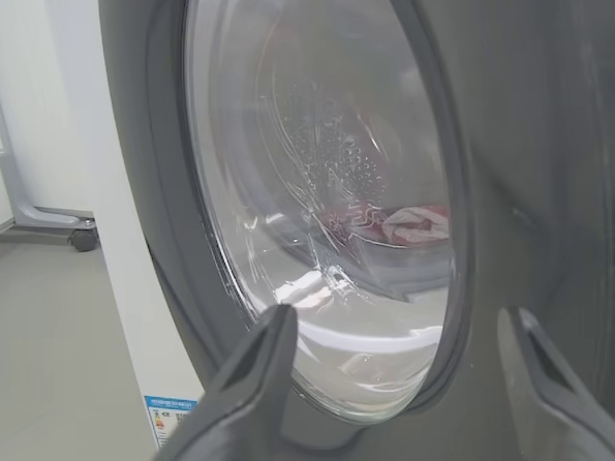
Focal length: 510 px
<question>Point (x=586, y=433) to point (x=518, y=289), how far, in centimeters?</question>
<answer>about 6.5 centimeters</answer>
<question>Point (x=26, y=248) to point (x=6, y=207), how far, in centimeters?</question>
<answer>about 11.2 centimeters</answer>
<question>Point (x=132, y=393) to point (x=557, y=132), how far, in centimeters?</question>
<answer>about 85.3 centimeters</answer>
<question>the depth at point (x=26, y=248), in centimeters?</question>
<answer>about 135.7 centimeters</answer>
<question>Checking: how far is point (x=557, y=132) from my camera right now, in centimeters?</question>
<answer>about 10.6 centimeters</answer>
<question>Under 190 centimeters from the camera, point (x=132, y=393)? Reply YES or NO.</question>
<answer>YES</answer>
